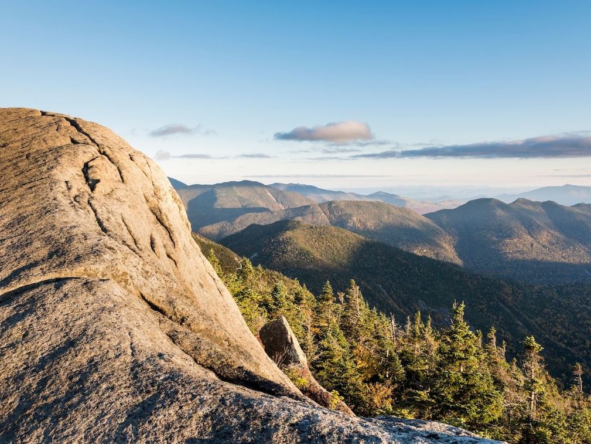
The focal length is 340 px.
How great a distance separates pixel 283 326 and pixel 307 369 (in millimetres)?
4047

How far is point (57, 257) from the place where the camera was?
33.3ft

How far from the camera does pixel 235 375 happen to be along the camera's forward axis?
8.63 meters

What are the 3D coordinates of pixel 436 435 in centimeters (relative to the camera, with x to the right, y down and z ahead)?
(271, 412, 655)

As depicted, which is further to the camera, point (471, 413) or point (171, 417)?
point (471, 413)

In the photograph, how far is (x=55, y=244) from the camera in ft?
35.4

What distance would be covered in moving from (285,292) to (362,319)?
21.7 metres

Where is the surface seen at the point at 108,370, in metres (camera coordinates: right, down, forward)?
(-3.94, 3.12, 7.01)

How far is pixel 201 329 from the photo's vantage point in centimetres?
1095

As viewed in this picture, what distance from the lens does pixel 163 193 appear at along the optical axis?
70.4 ft

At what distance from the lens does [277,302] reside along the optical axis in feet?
191

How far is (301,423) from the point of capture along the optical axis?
594 centimetres

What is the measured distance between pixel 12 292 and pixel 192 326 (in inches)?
195

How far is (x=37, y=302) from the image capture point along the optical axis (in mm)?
8528

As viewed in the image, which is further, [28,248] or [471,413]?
[471,413]

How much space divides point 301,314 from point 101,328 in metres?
56.3

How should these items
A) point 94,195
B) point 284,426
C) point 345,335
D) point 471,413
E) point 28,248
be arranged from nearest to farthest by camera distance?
1. point 284,426
2. point 28,248
3. point 94,195
4. point 471,413
5. point 345,335

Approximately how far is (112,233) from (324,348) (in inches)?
1558

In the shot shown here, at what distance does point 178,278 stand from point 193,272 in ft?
8.78

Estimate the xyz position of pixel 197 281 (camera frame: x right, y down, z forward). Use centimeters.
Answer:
(-484, 293, 1652)

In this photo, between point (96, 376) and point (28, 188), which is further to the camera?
point (28, 188)

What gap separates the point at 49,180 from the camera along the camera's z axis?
49.5ft

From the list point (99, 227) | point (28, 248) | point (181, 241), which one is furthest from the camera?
point (181, 241)
